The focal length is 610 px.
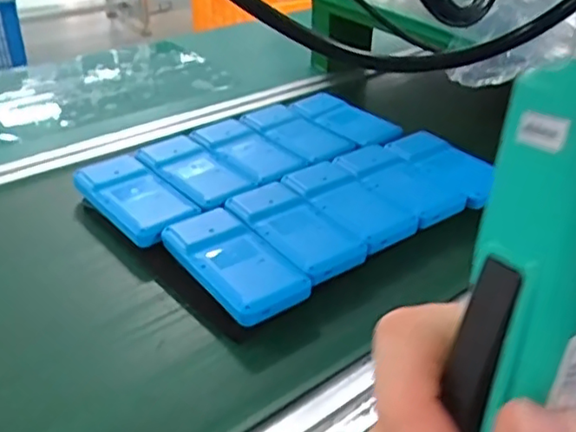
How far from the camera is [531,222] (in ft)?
0.387

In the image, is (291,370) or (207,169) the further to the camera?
(207,169)

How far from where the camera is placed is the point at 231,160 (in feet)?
2.173

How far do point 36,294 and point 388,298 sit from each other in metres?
0.305

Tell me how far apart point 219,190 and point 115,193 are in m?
0.101

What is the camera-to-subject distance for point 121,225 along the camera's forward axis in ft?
1.851

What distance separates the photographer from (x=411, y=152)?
0.686m

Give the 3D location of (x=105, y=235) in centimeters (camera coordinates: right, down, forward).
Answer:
(-17.3, 1.8, 57.2)

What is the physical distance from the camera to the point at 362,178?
64.4 centimetres

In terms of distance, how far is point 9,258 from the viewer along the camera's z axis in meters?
0.575

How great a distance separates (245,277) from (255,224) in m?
0.081

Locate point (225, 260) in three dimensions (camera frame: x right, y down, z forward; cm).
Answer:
(-5.3, 3.7, 50.6)

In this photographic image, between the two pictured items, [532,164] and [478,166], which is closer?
[532,164]

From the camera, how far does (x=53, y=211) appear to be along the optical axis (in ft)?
1.970

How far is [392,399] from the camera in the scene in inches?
5.25

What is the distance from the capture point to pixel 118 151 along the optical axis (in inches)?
25.75

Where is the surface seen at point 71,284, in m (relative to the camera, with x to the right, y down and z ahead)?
(-0.190, 0.060, 0.531)

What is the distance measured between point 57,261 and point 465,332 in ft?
1.639

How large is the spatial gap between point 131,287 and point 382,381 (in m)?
0.411

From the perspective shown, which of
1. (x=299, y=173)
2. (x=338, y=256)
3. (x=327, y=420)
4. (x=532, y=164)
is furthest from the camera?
(x=299, y=173)

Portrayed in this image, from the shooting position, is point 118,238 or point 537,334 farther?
point 118,238

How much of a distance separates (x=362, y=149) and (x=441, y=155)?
8.9 cm

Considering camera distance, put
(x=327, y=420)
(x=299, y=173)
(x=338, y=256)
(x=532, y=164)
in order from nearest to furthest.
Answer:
(x=532, y=164), (x=327, y=420), (x=338, y=256), (x=299, y=173)
